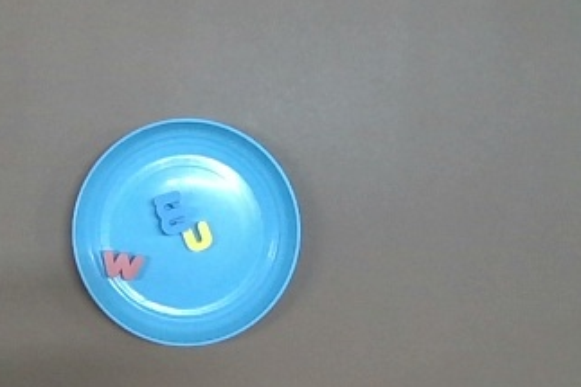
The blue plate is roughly 19.7 cm across.
